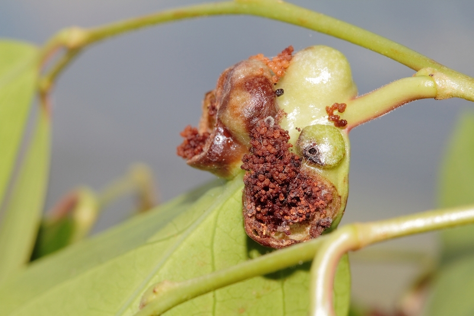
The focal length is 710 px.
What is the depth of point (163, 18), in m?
0.080
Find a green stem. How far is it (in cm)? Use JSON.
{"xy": [388, 99], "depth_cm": 5.7}
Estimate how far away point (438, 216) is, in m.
0.047
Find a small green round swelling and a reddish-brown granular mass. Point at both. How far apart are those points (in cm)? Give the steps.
Small green round swelling: pixel (322, 145), depth ≈ 5.7 cm
Reddish-brown granular mass: pixel (280, 184), depth ≈ 5.8 cm
Difference in the image plane ≈ 0.5 cm
Depth difference = 5.8 - 5.7 = 0.1 cm
Straight-line distance = sqrt(difference in the image plane^2 + depth difference^2) = sqrt(0.5^2 + 0.1^2) = 0.5 cm
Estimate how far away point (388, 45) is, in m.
0.060
